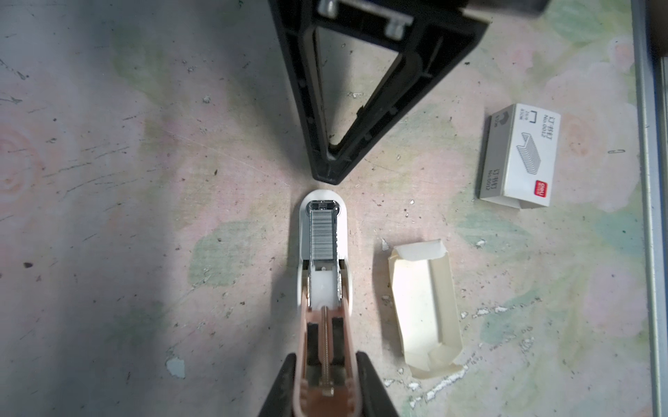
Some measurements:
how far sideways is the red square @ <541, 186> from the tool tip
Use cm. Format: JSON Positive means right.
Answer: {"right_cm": 13.0}
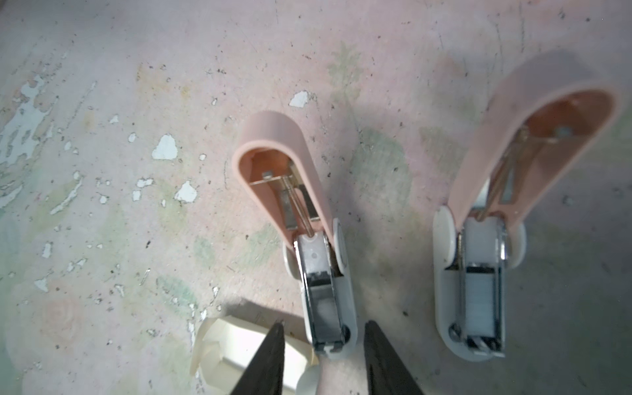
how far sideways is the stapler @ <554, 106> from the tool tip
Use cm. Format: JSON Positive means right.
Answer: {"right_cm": 6.0}
